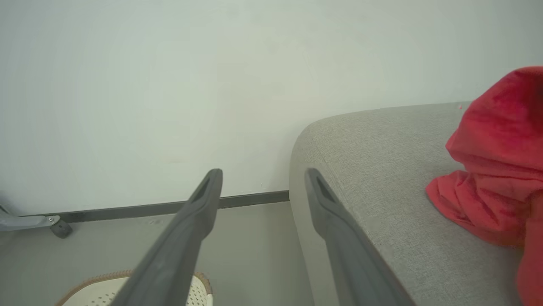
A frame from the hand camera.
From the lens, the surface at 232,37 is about 432 mm away.
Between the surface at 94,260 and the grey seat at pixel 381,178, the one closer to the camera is the grey seat at pixel 381,178.
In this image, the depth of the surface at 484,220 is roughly 170 mm.
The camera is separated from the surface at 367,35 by 440 mm.
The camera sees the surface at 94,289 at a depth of 393 mm.
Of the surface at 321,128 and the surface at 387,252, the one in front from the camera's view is the surface at 387,252.
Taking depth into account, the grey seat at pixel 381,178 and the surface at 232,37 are 402 mm apart.
